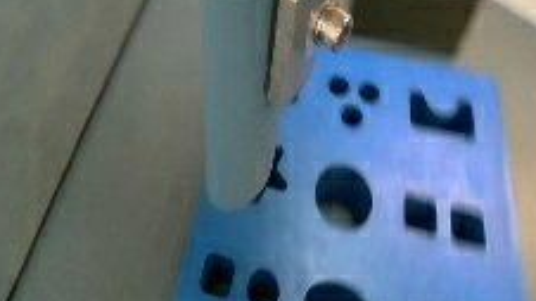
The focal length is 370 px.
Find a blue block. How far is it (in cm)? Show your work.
Location: (383, 285)
Opposite edges: (193, 238), (515, 238)
Size in the image = 515 - 193 = 322 px
True size: about 23.1 cm
Depth = focal length * true size / size in the image = 370 * 23.1 / 322 = 26.5 cm
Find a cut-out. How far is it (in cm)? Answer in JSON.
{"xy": [458, 122], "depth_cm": 32.2}
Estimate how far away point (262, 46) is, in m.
0.122
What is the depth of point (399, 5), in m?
0.383
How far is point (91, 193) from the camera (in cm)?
35.7
